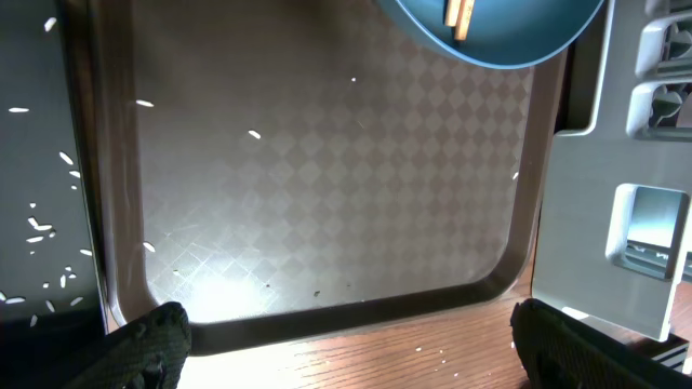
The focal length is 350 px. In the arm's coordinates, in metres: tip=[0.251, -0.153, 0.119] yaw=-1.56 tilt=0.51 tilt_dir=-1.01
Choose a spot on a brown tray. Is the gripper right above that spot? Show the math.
Brown tray: pixel (344, 223)
Where the gripper would land: (255, 212)
Error right in the picture ≈ 0.057 m
Error up in the picture ≈ -0.012 m
Picture right, in the arm's axes = (cos(yaw), sin(yaw)) = (cos(-1.56), sin(-1.56)) = (0.011, -1.000)
Picture up, in the arm's axes = (-sin(yaw), cos(yaw)) = (1.000, 0.011)
Move = error right · picture right + error up · picture up = 0.057 · (0.011, -1.000) + (-0.012) · (1.000, 0.011) = (-0.011, -0.057) m
New position = tip + move = (0.251, -0.153) + (-0.011, -0.057) = (0.240, -0.210) m
Distance to move = √((-0.011)² + (-0.057)²) = 0.058 m
Lined up (within 0.02 m)? 0.058 ≥ 0.02, so no
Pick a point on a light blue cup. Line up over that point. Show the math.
Light blue cup: pixel (522, 30)
Where the gripper would land: (255, 212)
Error right in the picture ≈ 0.172 m
Error up in the picture ≈ 0.115 m
Picture right, in the arm's axes = (cos(yaw), sin(yaw)) = (cos(-1.56), sin(-1.56)) = (0.011, -1.000)
Picture up, in the arm's axes = (-sin(yaw), cos(yaw)) = (1.000, 0.011)
Move = error right · picture right + error up · picture up = 0.172 · (0.011, -1.000) + 0.115 · (1.000, 0.011) = (0.117, -0.171) m
New position = tip + move = (0.251, -0.153) + (0.117, -0.171) = (0.368, -0.324) m
Distance to move = √(0.117² + (-0.171)²) = 0.207 m
Already lined up (within 0.02 m)? 0.207 ≥ 0.02, so no
